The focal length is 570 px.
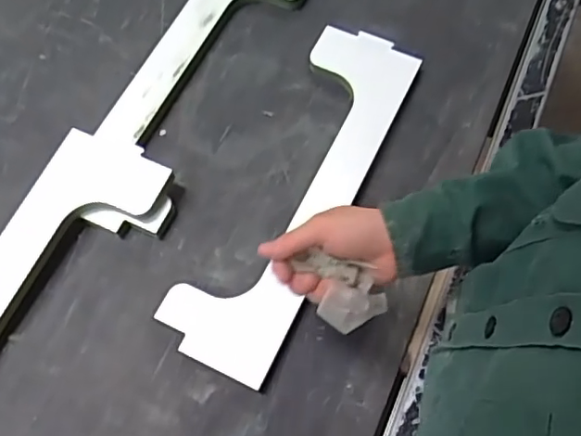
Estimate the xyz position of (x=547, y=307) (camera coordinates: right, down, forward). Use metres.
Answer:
(0.142, 0.050, 0.314)

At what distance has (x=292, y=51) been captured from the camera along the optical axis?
0.74 meters

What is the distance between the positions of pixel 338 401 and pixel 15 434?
0.32 metres

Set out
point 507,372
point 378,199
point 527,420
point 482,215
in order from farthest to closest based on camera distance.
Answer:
point 378,199
point 482,215
point 507,372
point 527,420

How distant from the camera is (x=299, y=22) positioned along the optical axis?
763 mm

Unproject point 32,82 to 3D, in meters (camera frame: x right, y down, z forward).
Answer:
(-0.329, -0.173, 0.738)

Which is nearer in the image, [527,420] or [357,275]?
[527,420]

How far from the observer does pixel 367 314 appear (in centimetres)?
45.4

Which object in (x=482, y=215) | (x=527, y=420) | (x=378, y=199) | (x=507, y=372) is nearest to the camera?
(x=527, y=420)

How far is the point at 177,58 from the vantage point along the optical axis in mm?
731

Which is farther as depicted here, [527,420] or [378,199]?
[378,199]

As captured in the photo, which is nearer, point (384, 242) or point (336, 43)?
point (384, 242)

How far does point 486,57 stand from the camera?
2.363 ft

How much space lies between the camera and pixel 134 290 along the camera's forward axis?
622mm

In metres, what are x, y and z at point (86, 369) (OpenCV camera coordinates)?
(-0.206, 0.153, 0.584)

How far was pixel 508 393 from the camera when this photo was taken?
0.30 meters

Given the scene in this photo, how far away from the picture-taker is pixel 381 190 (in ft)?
2.17

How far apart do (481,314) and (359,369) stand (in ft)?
0.66

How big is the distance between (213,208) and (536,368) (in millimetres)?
428

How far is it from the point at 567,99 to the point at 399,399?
1.44 m

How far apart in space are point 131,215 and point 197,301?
0.405 ft

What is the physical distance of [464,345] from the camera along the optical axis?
413 mm

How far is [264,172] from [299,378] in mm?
239
